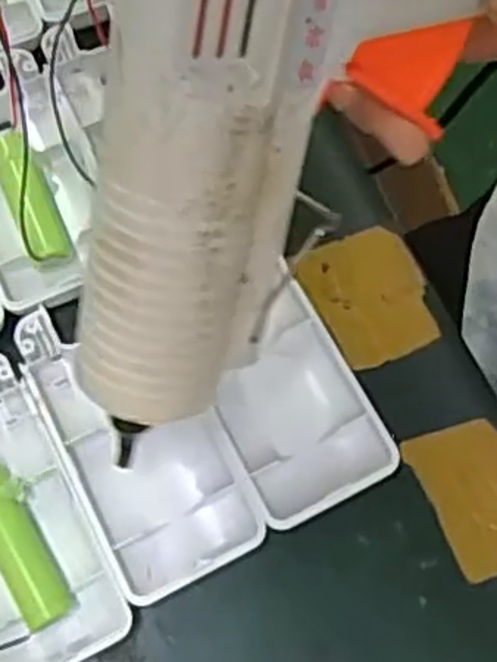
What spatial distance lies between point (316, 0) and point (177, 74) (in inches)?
1.52

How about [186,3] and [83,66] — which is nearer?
[186,3]

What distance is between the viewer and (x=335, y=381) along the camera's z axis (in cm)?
29.5

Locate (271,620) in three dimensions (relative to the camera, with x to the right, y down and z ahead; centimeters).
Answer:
(0.6, 8.6, 28.3)

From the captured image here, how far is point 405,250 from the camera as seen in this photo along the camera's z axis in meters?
0.312

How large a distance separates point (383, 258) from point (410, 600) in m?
0.108

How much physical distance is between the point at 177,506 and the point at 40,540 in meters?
0.042

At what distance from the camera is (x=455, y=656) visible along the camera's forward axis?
0.922ft

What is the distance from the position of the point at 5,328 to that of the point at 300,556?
11.6 cm

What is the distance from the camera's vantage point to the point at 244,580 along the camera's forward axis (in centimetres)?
28.5

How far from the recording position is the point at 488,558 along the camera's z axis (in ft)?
0.948

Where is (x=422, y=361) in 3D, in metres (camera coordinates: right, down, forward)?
(0.056, 0.009, 0.304)

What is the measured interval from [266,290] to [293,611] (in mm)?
102

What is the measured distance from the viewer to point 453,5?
0.764 feet

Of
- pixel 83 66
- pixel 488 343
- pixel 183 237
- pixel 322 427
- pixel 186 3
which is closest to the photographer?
pixel 186 3

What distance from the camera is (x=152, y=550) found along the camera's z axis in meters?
0.281

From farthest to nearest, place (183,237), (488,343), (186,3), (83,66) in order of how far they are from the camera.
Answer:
1. (488,343)
2. (83,66)
3. (183,237)
4. (186,3)

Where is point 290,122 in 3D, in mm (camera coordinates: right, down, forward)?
(10, -50, 218)

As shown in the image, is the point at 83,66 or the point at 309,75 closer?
the point at 309,75

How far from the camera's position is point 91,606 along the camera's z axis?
27.6 cm

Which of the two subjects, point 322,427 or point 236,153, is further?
point 322,427

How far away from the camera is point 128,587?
0.269 meters
